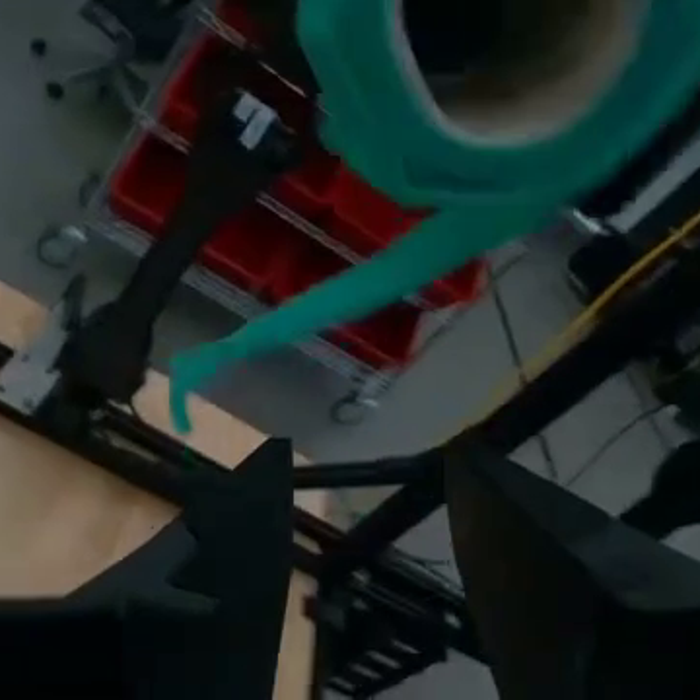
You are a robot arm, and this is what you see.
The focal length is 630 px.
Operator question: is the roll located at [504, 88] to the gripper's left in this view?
no
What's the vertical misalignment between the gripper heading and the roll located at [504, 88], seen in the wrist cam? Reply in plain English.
6.1 centimetres up in the wrist view.
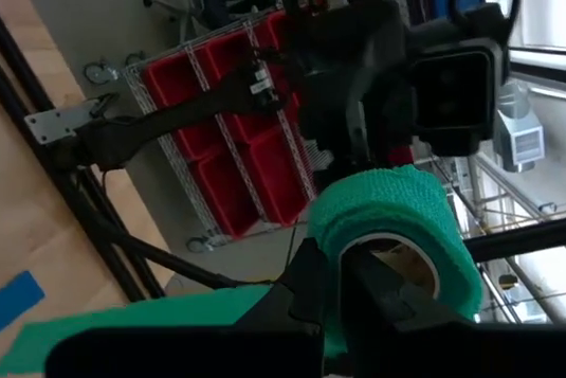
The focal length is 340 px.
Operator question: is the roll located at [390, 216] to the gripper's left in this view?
no
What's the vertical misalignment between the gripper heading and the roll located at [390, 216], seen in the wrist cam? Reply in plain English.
1.7 centimetres up in the wrist view.
